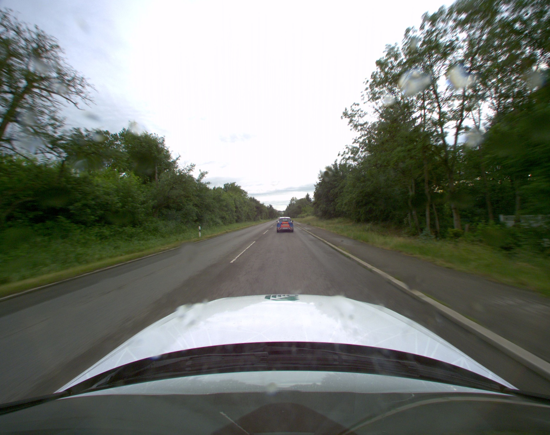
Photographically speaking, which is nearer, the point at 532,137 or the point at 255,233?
the point at 532,137

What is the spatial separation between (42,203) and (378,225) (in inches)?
957

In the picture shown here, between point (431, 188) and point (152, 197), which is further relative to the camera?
point (152, 197)

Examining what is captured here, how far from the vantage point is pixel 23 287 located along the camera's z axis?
16.4 ft

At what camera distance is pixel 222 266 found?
21.1 ft

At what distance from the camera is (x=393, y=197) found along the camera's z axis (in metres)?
20.8

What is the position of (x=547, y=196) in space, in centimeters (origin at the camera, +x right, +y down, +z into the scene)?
(731, -54, 560)

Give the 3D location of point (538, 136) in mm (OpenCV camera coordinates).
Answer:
(7997, -2438, 6350)

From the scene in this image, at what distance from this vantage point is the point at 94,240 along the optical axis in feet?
38.6

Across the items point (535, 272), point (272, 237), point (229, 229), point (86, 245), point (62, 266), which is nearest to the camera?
point (535, 272)

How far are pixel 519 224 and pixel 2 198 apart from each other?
20.9 meters

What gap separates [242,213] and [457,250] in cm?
4770

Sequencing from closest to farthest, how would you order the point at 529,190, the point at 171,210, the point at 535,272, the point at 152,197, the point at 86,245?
1. the point at 535,272
2. the point at 529,190
3. the point at 86,245
4. the point at 152,197
5. the point at 171,210

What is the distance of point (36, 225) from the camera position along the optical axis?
36.8 ft

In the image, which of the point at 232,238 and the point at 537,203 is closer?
the point at 537,203

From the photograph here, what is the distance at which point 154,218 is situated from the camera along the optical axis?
57.7 ft

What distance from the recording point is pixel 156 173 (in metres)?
23.6

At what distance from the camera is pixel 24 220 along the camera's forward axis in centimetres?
1045

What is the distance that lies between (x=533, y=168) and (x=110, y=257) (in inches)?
629

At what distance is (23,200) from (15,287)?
9.82 meters

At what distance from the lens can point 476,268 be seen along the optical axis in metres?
5.06

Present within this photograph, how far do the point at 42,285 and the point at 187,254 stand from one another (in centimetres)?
453

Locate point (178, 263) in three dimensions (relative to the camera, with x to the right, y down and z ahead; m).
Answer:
(-3.65, 1.68, 7.46)
